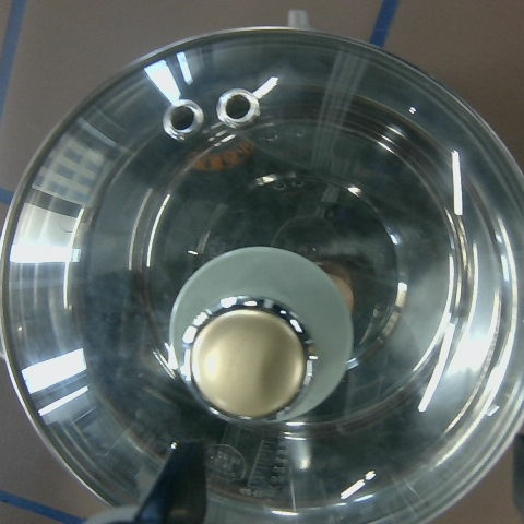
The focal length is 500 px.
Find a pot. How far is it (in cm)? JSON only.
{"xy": [211, 272], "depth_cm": 17.0}
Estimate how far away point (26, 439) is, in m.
0.395
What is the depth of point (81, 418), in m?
0.236
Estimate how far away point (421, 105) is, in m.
0.217
